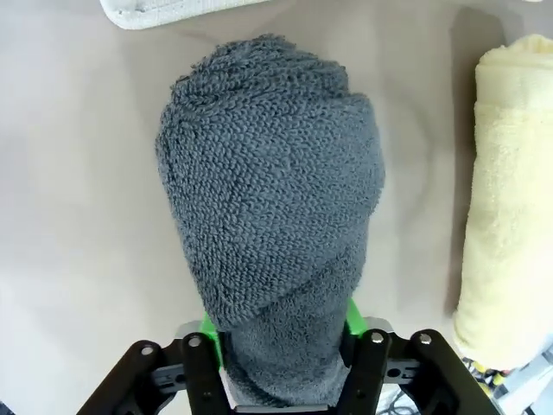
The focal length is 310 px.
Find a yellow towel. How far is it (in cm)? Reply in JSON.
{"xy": [505, 199], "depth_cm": 13.3}
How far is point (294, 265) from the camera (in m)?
0.094
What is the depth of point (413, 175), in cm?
16.8
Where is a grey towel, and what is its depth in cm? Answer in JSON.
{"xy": [272, 208], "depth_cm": 8.7}
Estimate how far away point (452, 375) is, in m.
0.078
